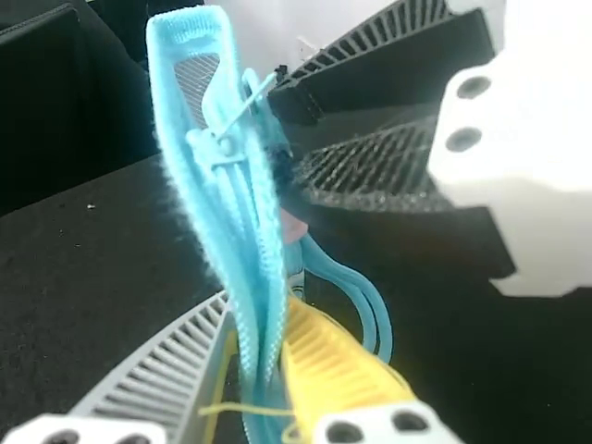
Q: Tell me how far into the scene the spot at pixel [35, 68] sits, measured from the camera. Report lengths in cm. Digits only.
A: 50.9
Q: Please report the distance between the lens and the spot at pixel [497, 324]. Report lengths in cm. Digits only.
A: 28.3
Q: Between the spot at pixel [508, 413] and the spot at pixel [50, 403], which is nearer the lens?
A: spot at pixel [508, 413]
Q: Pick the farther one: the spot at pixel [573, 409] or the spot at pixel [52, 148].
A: spot at pixel [52, 148]
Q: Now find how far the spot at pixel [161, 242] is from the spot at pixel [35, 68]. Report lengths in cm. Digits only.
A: 31.4
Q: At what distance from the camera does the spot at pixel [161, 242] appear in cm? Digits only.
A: 36.6
